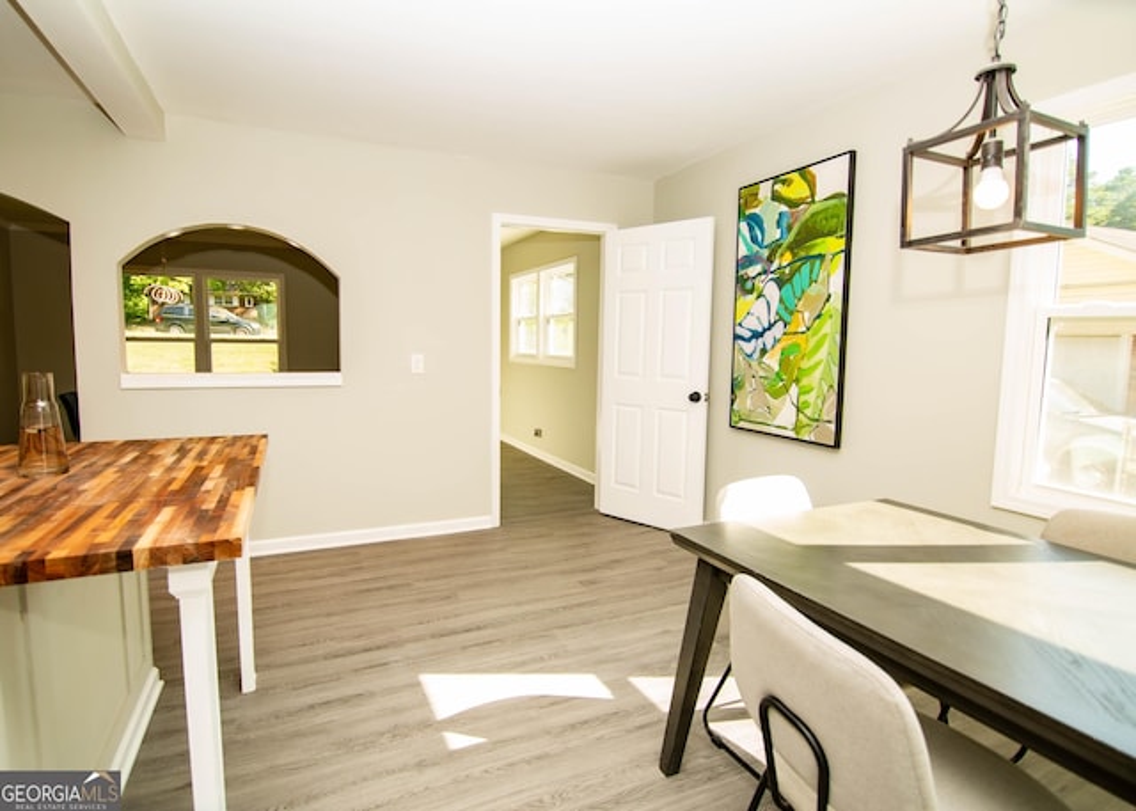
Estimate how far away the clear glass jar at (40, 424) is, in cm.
157.5
